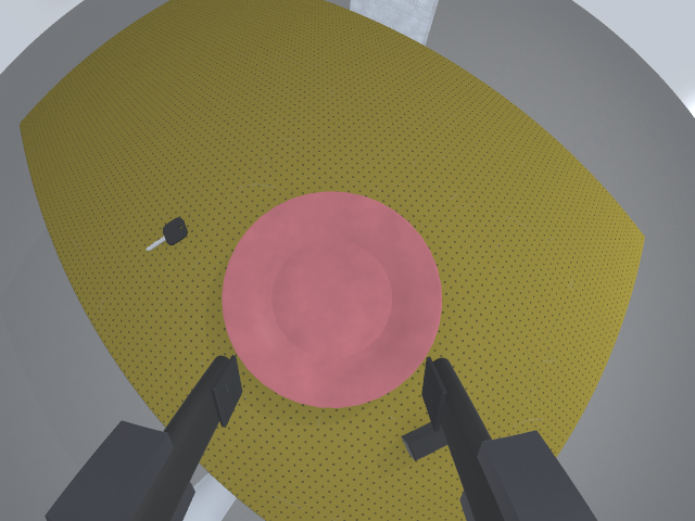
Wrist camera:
Which lies at a shorter distance from the camera: the block at (424, 441) or the plate at (331, 300)?
Answer: The block.
So how far away from us is the point at (367, 375) in this picture, in millimetres?
Answer: ~258 mm.
What's the z-distance of the key at (172, 233) from the camera, in millimetres?
Answer: ~296 mm.
